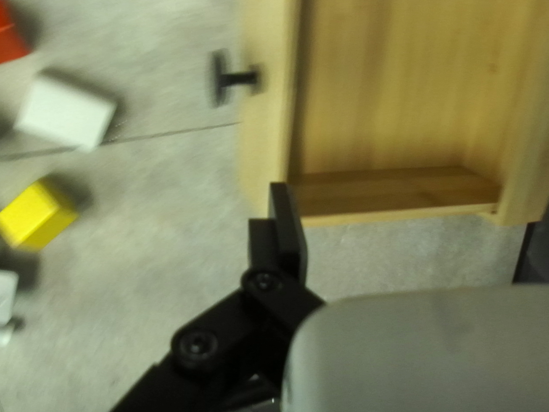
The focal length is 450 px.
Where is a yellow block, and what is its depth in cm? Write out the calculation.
Location: (40, 213)
Edges: (8, 242), (61, 194)
Size in pixels = sqrt((61 - 8)^2 + (242 - 194)^2) = 72 px
Actual size ≈ 4.9 cm
Distance = focal length * actual size / size in pixels = 450 * 4.9 / 72 = 30.6 cm
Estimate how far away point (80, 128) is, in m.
0.316
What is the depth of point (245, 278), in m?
0.107
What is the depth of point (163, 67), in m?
0.340
